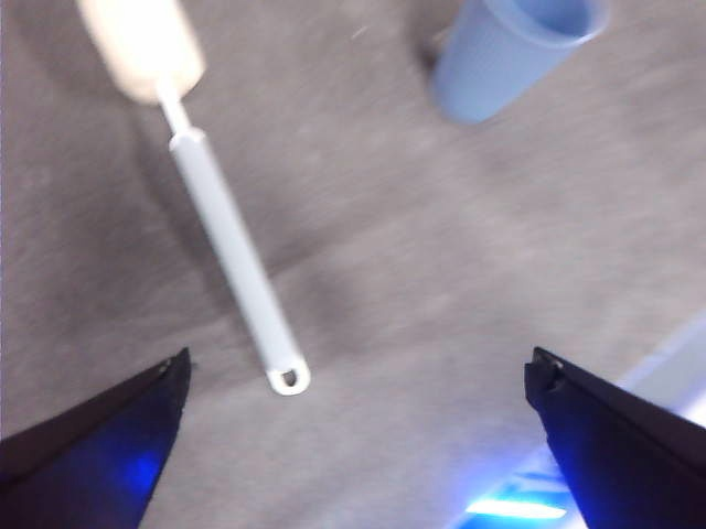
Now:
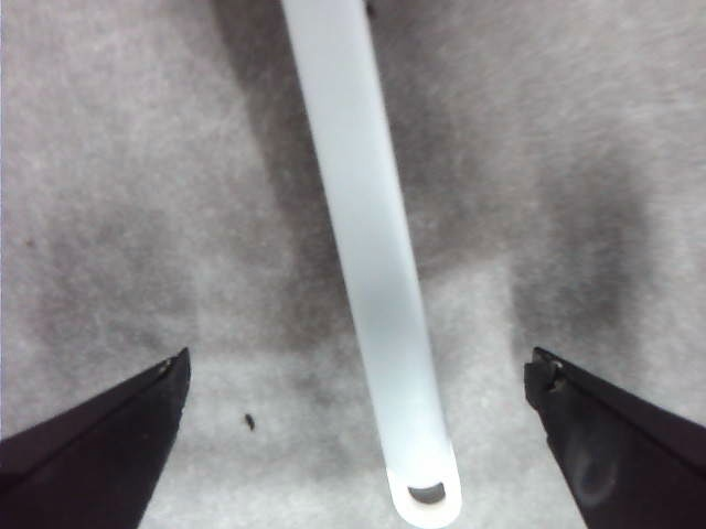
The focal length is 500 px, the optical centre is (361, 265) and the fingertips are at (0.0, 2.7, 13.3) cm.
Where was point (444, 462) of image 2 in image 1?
[293, 355]
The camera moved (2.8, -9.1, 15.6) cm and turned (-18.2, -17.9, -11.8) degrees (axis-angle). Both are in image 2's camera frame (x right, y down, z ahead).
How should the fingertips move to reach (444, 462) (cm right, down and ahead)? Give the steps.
In image 1: (293, 355)
Lens distortion: small
Corrected for the turn = (293, 355) rotated by (18.2, 17.9, 11.8) degrees = (450, 195)
Shift in y = 195 − 462 = -267 px
Pixels from centre = 195 − 265 = -70 px
Depth = (focal length × move down − pixels from centre × move ahead) / shift = (500 × (-9.1) − (-70) × 15.6) / (-267) = (-4550 − (-1092)) / (-267) = -3458 / (-267) = 13.0 cm
Right of the camera = (x − centre x) × depth / focal length = (444 − 361) × 13.0 / 500 = 2.2 cm
Down from the camera = (y − centre y) × depth / focal length = (462 − 265) × 13.0 / 500 = 5.1 cm
Offset = (right, down, depth) − fingertips = (2.2, 5.1, 13.0) − (0.0, 2.7, 13.3) = (2.2, 2.4, -0.3) cm
Between the fingers? no
